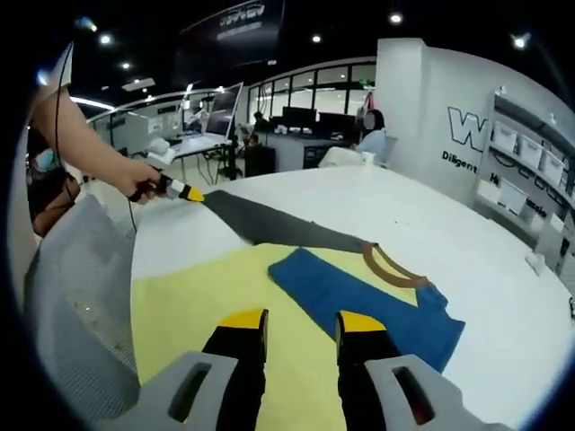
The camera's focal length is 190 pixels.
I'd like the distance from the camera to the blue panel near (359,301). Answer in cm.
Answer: Roughly 24.4 centimetres from the viewpoint.
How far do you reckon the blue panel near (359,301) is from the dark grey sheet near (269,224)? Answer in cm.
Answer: Roughly 24.4 centimetres.
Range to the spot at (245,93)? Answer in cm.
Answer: Roughly 527.8 centimetres.
